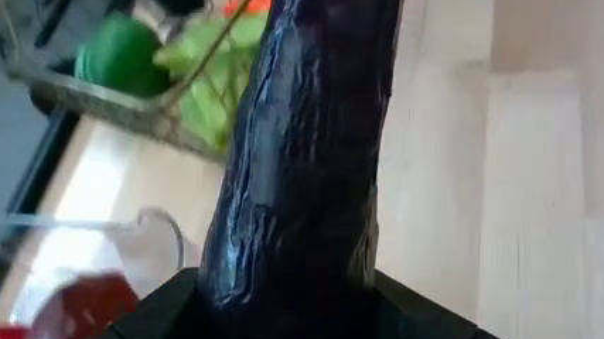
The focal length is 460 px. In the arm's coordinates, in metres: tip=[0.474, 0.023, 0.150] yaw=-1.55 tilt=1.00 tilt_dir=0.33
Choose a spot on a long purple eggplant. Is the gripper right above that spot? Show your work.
Long purple eggplant: at (302, 163)
Spot straight below the gripper: (284, 288)
Gap right in the image ~ 0.018 m
Gap up in the image ~ 0.007 m
Image right, in the arm's axes = (cos(yaw), sin(yaw)) = (cos(-1.55), sin(-1.55)) = (0.021, -1.000)
Image up, in the arm's axes = (-sin(yaw), cos(yaw)) = (1.000, 0.021)
Move = gap right * image right + gap up * image up = 0.018 * (0.021, -1.000) + 0.007 * (1.000, 0.021) = (0.007, -0.018) m
Goal = tip + move = (0.474, 0.023) + (0.007, -0.018) = (0.481, 0.005) m
Distance to move = sqrt(0.007**2 + (-0.018)**2) = 0.019 m
Lined up (within 0.02 m)? 0.019 < 0.02, so yes
